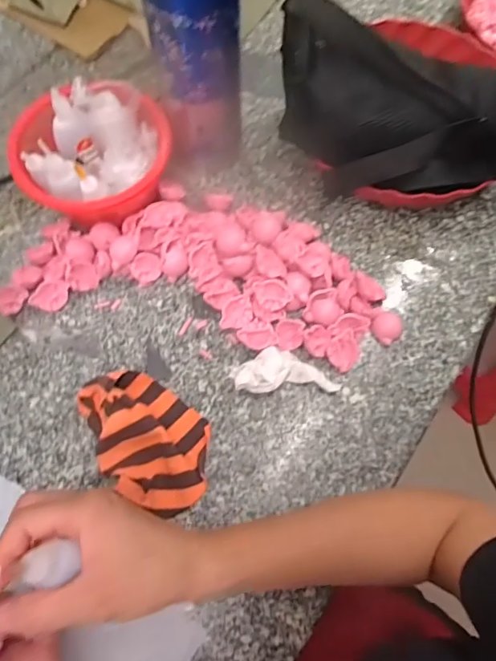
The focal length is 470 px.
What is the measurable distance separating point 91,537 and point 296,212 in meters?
0.370

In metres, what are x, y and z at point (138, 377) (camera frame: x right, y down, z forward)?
(-0.100, 0.043, 0.431)

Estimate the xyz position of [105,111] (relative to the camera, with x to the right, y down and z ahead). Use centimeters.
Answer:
(-13.8, -21.2, 45.7)

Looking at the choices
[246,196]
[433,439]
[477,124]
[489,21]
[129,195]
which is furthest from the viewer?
[433,439]

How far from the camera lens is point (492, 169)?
0.437 m

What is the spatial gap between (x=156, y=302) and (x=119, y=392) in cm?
10.2

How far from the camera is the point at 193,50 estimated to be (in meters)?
0.380

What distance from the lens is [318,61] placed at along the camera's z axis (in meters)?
0.423

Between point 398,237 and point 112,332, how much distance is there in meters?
0.310

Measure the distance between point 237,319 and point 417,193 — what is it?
8.45 inches

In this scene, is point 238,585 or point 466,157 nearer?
point 238,585

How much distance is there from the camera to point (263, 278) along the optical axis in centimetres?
44.4

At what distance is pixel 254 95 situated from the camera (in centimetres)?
57.0

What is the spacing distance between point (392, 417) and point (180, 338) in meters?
0.212

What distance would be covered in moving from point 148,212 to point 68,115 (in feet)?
0.394

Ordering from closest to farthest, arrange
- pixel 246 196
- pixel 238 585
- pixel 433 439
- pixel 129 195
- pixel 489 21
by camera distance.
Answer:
pixel 238 585 < pixel 129 195 < pixel 246 196 < pixel 489 21 < pixel 433 439

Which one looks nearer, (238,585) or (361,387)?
(238,585)

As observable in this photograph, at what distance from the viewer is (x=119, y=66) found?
1.917 feet

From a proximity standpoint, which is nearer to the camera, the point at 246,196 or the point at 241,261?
the point at 241,261

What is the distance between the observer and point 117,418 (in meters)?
0.399

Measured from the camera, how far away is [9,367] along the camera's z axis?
1.457 feet

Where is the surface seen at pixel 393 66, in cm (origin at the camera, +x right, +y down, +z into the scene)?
(12.6, -22.8, 40.6)

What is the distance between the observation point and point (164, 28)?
374mm
